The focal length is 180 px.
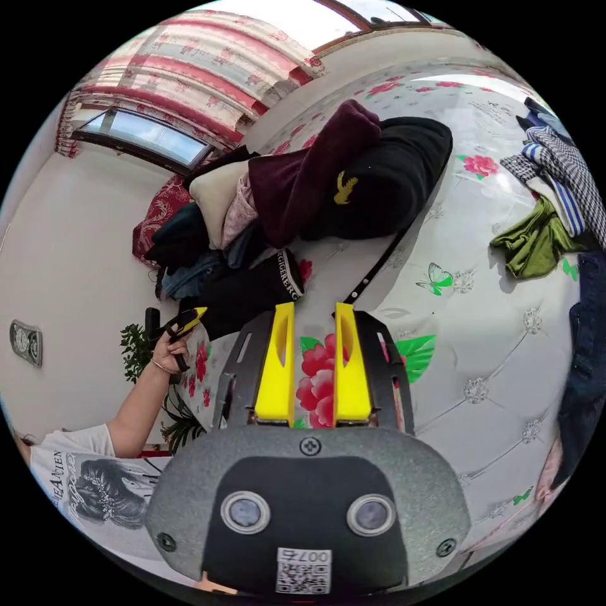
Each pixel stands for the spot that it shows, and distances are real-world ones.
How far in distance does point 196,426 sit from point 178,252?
1389mm

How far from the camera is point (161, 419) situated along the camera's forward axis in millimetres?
992

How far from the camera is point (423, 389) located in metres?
0.177

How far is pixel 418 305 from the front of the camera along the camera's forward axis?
21.1cm

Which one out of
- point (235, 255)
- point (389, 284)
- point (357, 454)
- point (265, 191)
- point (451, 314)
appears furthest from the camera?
point (235, 255)

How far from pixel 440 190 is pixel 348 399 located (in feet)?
1.169

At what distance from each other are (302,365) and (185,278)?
2.007 feet

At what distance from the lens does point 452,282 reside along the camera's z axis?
0.184 meters

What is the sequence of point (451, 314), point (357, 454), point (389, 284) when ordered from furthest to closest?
point (389, 284), point (451, 314), point (357, 454)

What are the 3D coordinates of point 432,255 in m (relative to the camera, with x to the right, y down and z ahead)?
(0.186, -0.077, 0.211)

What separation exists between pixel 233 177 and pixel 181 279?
0.453m

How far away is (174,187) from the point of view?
92.3 cm

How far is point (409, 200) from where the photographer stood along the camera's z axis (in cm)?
17.1

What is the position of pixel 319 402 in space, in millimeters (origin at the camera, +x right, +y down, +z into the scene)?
(25, 159, 275)

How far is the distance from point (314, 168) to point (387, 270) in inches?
7.85

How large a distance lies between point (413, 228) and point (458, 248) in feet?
0.265

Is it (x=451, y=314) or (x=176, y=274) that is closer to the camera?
(x=451, y=314)

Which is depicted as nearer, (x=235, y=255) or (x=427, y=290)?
(x=427, y=290)

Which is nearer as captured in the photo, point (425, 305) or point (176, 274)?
point (425, 305)

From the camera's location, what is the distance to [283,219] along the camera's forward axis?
332 millimetres

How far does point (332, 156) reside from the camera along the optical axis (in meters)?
0.197

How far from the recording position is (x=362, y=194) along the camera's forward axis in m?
0.201

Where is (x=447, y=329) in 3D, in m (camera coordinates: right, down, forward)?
(0.179, 0.026, 0.177)
